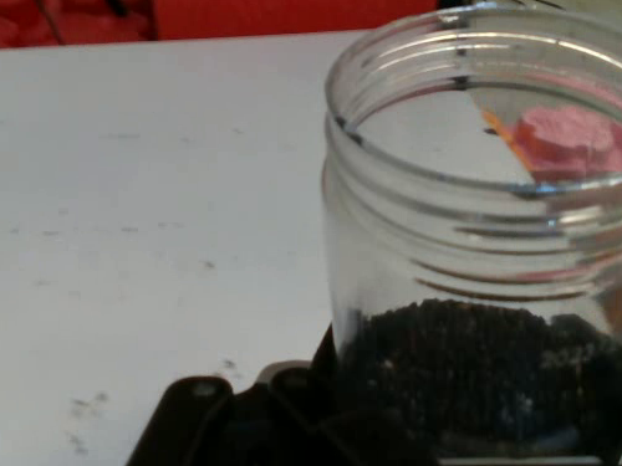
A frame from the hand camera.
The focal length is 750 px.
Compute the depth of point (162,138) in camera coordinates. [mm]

598 mm.

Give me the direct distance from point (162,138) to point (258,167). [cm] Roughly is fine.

9 cm.

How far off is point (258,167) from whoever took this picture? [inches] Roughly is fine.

22 in.

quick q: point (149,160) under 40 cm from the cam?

No.

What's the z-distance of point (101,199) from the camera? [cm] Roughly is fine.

54 cm.

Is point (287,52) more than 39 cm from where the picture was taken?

Yes.

